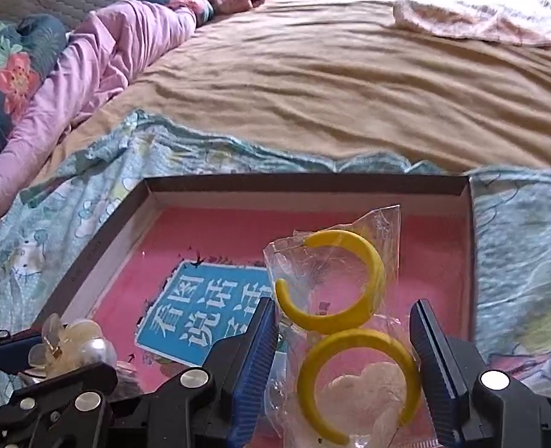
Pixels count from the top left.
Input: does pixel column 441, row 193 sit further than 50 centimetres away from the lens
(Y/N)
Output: N
